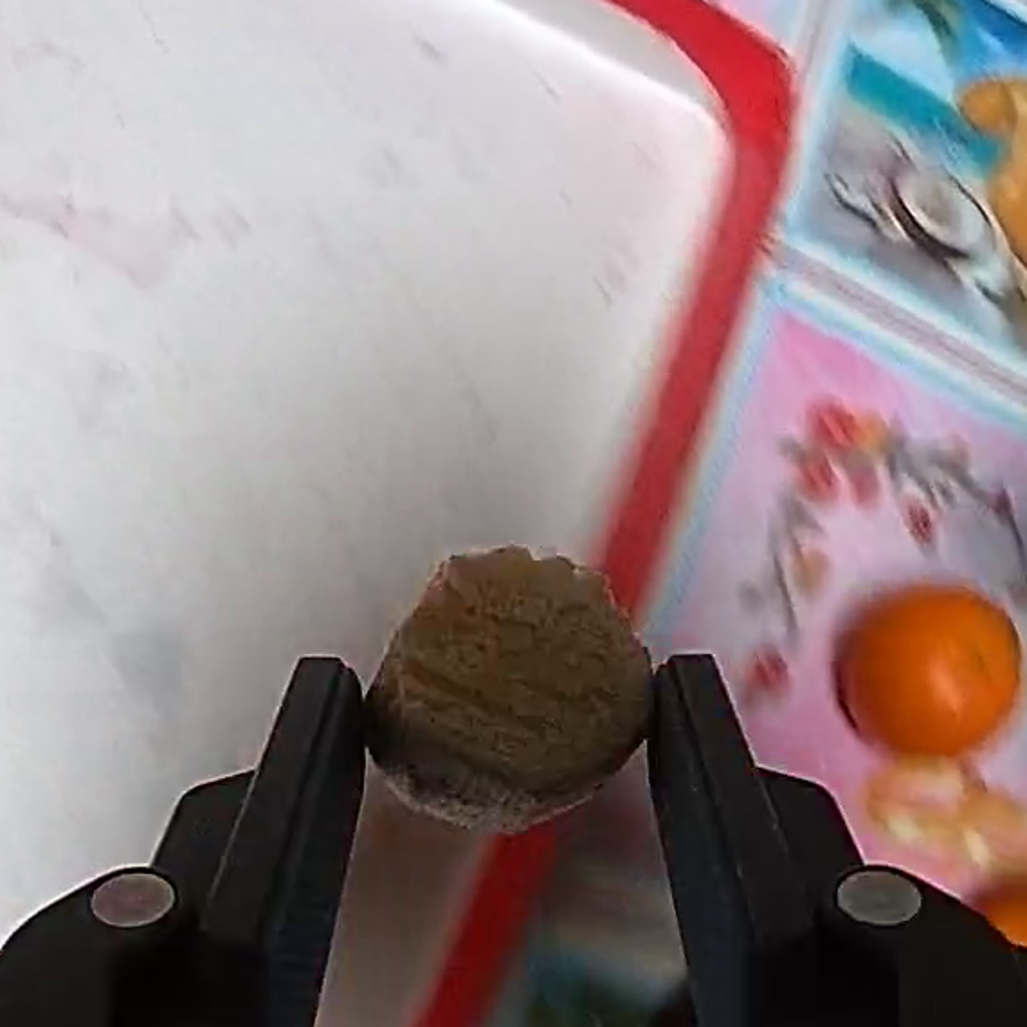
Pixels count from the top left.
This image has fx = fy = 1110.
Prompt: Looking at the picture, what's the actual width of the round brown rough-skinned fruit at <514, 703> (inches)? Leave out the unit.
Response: 1.1

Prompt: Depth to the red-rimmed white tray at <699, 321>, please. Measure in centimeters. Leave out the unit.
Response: 22.4

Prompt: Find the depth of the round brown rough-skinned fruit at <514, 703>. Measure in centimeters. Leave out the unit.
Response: 11.1

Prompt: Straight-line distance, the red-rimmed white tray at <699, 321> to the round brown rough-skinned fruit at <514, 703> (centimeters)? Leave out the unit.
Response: 12.8

